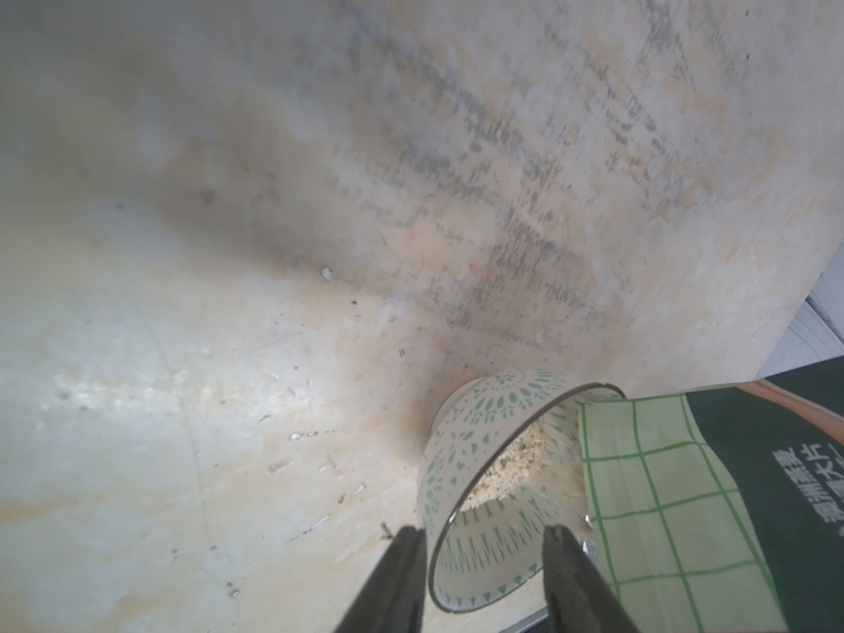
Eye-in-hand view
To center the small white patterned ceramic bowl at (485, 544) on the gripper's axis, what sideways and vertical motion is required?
0.7 centimetres right, then 9.0 centimetres down

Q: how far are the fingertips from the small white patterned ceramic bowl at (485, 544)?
10.8 centimetres

